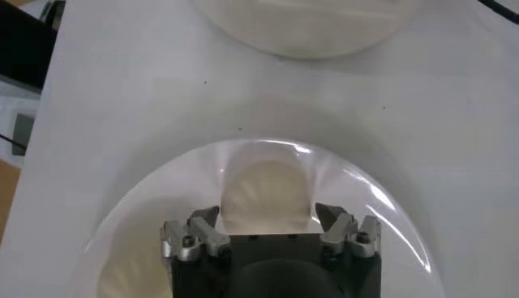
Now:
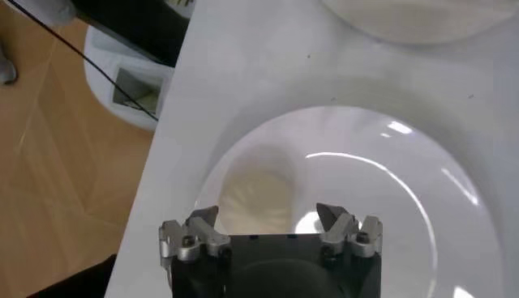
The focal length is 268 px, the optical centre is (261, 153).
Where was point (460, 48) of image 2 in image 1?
[364, 59]
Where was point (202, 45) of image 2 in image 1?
[70, 82]
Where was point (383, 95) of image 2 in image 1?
[295, 118]
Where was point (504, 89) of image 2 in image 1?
[414, 97]
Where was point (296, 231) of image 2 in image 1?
hidden
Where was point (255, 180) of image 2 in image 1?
[144, 250]
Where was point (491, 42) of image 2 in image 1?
[392, 50]
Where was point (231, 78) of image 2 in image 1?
[112, 118]
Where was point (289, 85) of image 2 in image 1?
[184, 119]
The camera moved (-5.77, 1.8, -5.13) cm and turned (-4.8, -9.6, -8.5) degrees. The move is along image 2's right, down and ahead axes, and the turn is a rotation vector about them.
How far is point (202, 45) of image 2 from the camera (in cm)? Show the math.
In image 1: (70, 82)
Lens distortion: small
With the camera's turn undone = (70, 82) rotated by (4.8, 9.6, 8.5) degrees = (139, 43)
Disparity in x = 139 − 202 = -63 px
Pixels from centre = 139 − 261 = -122 px
Depth = (focal length × move right − pixels from centre × move ahead) ÷ disparity = (268 × (-5.77) − (-122) × (-5.13)) ÷ (-63) = (-1546.36 − 625.86) ÷ (-63) = -2172.22 ÷ (-63) = 34.5 cm
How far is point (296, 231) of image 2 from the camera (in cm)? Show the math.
In image 1: hidden, so can't triangulate
Estimated depth ≈ 30.2 cm
